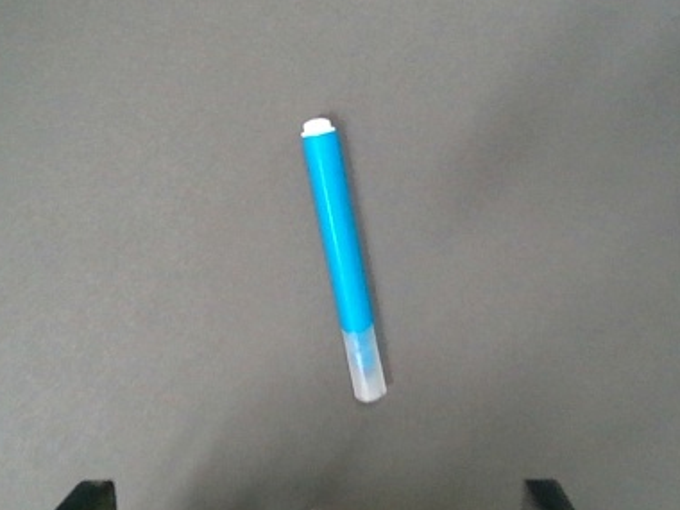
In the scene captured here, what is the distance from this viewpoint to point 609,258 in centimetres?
32.2

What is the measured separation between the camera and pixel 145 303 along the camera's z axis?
1.104 feet

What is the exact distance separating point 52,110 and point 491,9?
0.203 meters

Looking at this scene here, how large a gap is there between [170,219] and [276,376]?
9.2 cm

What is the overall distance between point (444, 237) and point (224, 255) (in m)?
0.104

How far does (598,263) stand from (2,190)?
11.15 inches

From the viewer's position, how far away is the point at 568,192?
0.317 m

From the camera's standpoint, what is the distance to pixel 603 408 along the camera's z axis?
33.7cm

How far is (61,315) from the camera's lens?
34.0cm

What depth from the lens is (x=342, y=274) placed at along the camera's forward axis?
0.318m

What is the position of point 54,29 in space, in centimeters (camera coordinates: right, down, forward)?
(-12.9, -10.2, 31.3)

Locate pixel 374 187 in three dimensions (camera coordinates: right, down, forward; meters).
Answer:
(0.016, -0.031, 0.321)

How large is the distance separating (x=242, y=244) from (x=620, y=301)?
0.181m

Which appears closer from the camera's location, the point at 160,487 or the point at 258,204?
the point at 258,204

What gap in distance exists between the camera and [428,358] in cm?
33.6

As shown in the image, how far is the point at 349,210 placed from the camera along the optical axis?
0.316 meters

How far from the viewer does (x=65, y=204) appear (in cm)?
32.9

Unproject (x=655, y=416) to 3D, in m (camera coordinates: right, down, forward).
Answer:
(0.156, 0.079, 0.336)

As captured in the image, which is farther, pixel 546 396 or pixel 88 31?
pixel 546 396

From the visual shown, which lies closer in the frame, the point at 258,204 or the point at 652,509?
the point at 258,204

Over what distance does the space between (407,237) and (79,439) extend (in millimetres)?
195
